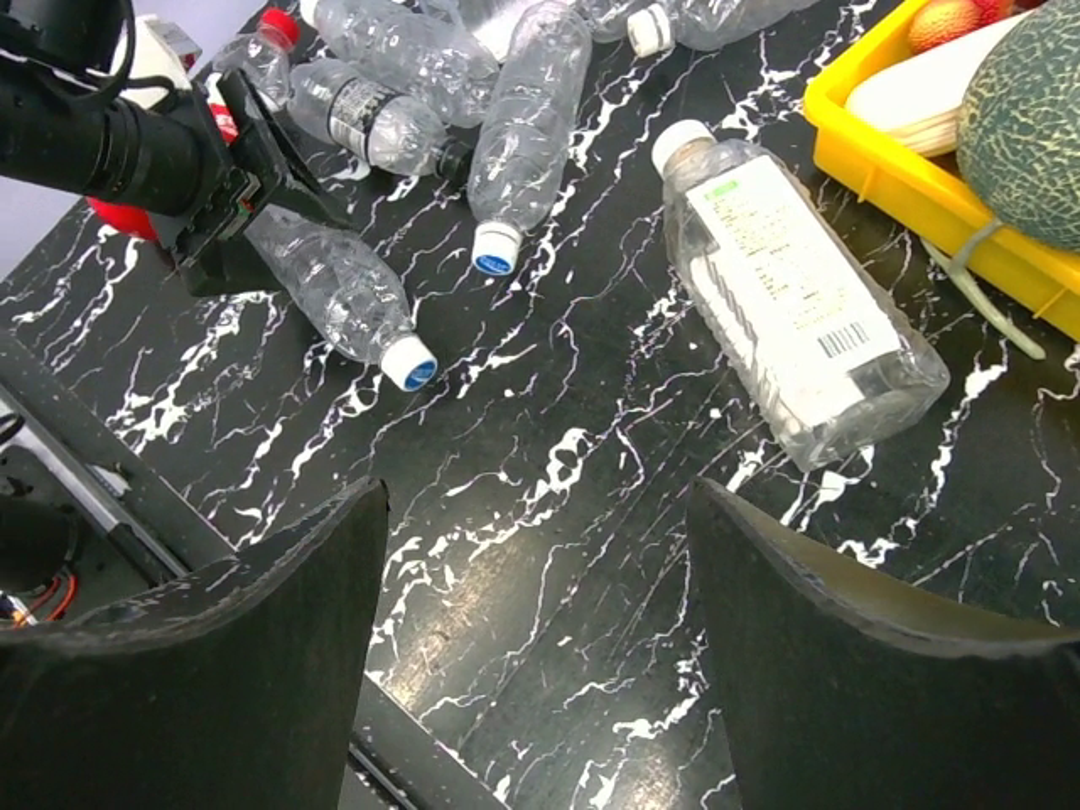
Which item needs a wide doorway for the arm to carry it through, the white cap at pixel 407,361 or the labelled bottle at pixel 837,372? the labelled bottle
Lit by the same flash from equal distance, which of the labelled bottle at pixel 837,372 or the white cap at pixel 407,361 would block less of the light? the white cap
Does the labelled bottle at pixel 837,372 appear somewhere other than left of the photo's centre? yes
